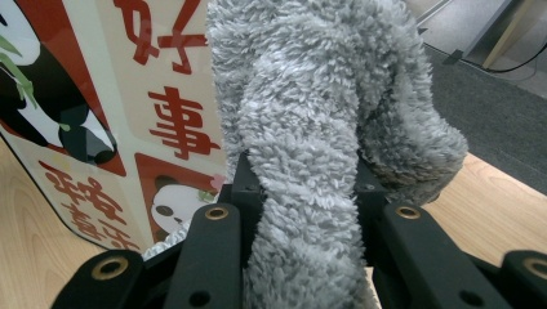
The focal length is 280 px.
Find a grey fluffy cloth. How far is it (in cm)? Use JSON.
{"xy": [321, 67], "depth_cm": 7.7}
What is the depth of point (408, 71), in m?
0.081
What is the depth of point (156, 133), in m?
0.178
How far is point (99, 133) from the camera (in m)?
0.197
